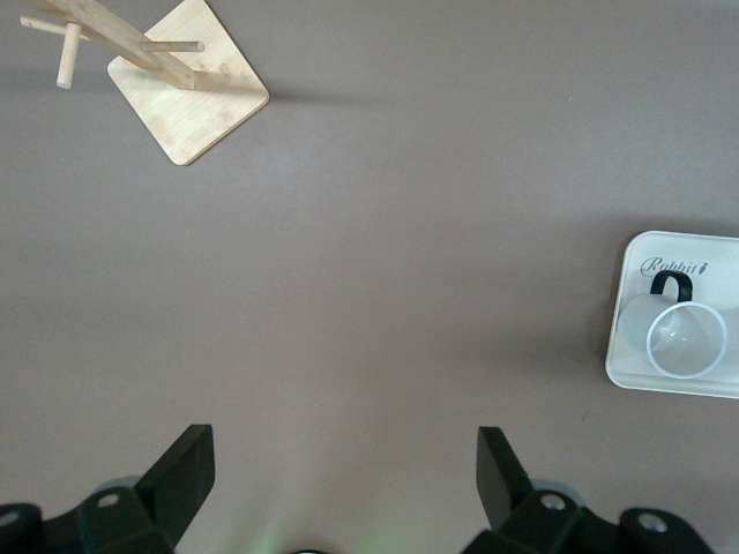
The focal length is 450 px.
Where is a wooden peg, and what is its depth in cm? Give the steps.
Location: (67, 60)
Edge pixels: (63, 88), (74, 23)
Span in pixels = √((74 − 63)² + (88 − 23)²) = 66 px
Actual span ≈ 5.8 cm
Distance = focal length × actual span / span in pixels = 450 × 5.8 / 66 = 39.5 cm
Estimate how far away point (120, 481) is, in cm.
68.4
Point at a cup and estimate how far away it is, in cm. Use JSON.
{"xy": [681, 335], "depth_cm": 59.7}
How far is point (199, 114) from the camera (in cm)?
59.6
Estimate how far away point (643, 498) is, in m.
0.662
